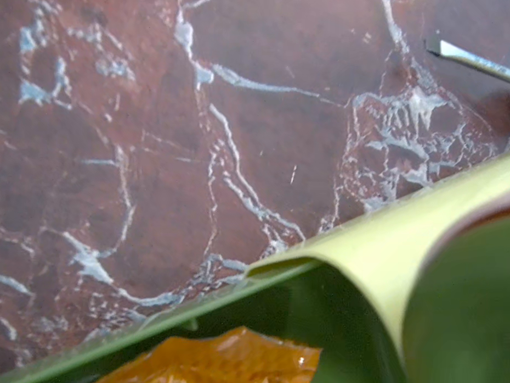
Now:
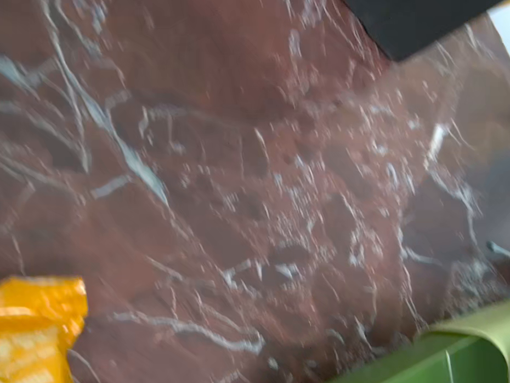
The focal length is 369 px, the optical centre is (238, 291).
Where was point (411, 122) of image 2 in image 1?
out of view
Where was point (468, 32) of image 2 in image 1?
out of view
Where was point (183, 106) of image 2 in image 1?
out of view
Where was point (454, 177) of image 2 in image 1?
out of view
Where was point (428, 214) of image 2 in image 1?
out of view
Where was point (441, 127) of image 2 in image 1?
out of view
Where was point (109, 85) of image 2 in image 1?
out of view
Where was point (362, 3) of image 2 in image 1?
out of view
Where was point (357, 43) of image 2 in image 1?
out of view
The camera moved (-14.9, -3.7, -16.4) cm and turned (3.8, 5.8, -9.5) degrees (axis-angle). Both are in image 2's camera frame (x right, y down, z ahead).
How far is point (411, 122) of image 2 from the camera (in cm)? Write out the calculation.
Same point in image 1: out of view, so can't triangulate
Depth ≈ 30.8 cm
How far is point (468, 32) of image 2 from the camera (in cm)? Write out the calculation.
Same point in image 1: out of view, so can't triangulate
Depth ≈ 35.1 cm
